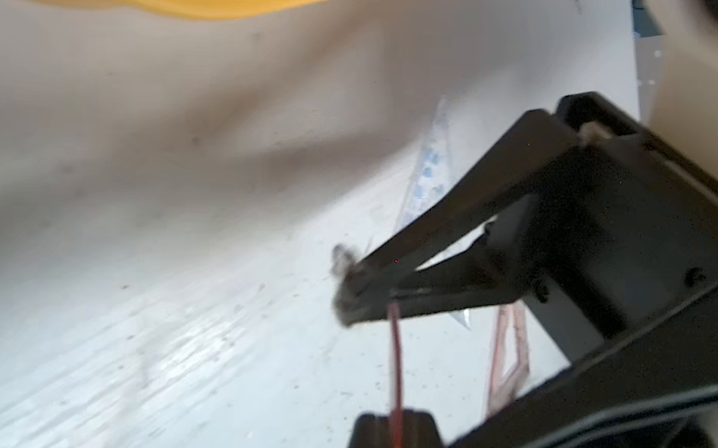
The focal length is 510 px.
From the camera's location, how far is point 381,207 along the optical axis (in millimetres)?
231

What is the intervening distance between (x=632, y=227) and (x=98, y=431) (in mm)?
151

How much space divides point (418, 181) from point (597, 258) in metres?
0.112

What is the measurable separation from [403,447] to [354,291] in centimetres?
6.4

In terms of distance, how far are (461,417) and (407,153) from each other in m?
0.144

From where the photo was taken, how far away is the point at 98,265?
0.145 m

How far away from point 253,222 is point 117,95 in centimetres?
5.8

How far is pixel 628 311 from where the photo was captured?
14.8 cm

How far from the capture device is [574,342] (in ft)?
0.541

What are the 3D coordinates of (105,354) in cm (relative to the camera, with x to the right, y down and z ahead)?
(-6.7, 3.1, 14.9)

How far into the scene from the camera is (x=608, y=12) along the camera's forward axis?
475 mm

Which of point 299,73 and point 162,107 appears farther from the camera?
point 299,73

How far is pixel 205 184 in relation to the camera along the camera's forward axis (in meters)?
0.165

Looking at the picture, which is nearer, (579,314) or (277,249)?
(579,314)

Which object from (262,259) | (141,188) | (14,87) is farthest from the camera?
(262,259)

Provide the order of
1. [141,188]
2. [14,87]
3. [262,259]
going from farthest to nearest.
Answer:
[262,259], [141,188], [14,87]

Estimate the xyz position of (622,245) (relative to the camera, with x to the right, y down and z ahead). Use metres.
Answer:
(0.074, 0.005, 0.141)

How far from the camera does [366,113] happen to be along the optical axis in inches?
8.59

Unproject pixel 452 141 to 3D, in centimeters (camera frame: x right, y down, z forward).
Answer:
(5.1, -4.3, 27.3)

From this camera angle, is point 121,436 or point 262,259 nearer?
point 121,436

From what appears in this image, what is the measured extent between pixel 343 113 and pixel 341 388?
0.105 meters

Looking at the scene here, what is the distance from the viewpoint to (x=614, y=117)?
150mm

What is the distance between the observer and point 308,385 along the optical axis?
207mm
